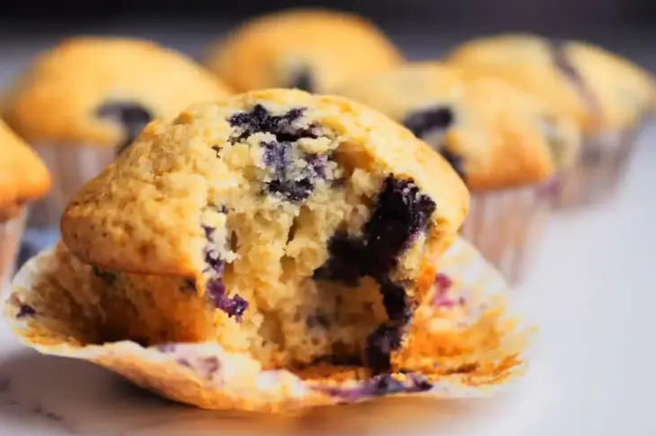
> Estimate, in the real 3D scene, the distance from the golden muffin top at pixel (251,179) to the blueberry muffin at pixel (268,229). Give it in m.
Close to 0.010 meters.
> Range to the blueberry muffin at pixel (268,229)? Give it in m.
0.258 meters or so.
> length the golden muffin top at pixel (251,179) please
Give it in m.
Looks like 0.068 meters.
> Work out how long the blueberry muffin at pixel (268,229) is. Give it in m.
0.072 meters, roughly.
